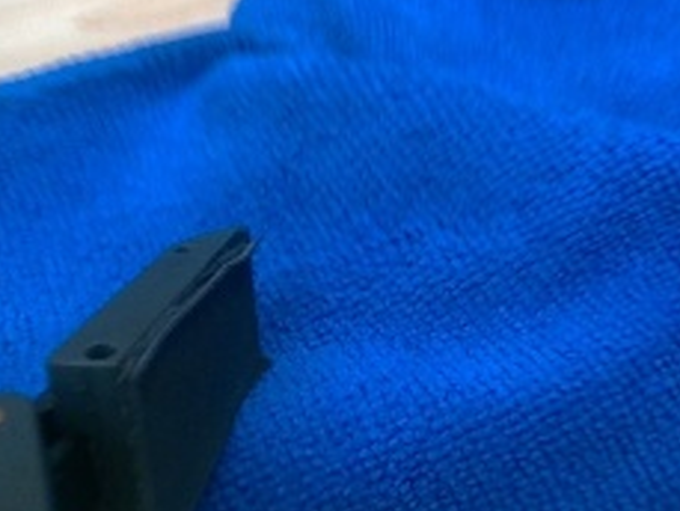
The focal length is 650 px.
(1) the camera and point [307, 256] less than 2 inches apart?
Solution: no
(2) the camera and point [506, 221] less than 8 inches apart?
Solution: yes
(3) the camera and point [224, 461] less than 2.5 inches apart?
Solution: no
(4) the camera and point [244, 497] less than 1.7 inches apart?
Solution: no
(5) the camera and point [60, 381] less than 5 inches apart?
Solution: yes
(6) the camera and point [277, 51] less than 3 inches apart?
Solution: no
